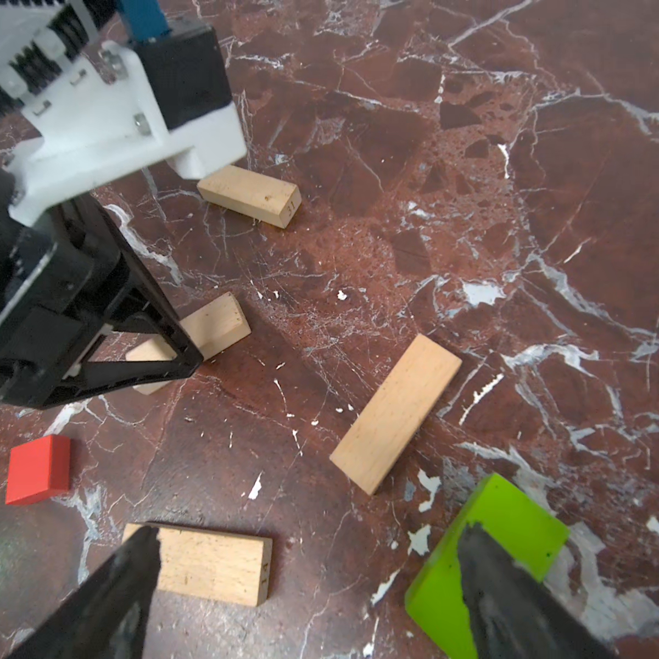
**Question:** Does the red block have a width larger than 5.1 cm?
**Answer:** No

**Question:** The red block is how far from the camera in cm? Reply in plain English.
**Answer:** The estimated depth of the red block from the camera is 21.3 cm.

